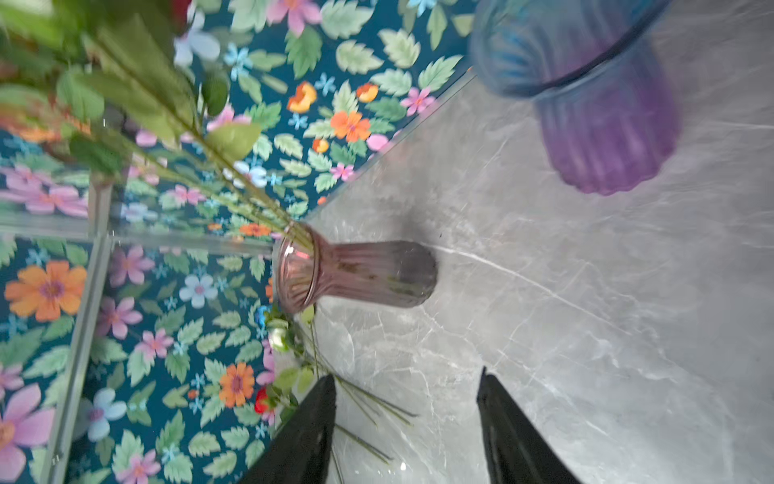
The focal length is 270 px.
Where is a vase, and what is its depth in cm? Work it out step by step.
Position in the image: (383, 273)
Endpoints: (273, 270), (435, 262)
Span in the image = √((435 - 273)² + (270 - 262)²) = 162 px
Real span ≈ 23.6 cm
Distance from the camera = focal length × real span / span in the image = 270 × 23.6 / 162 = 39.3 cm
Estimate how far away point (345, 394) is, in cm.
55.1
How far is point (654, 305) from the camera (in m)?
0.258
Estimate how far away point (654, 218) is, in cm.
26.7
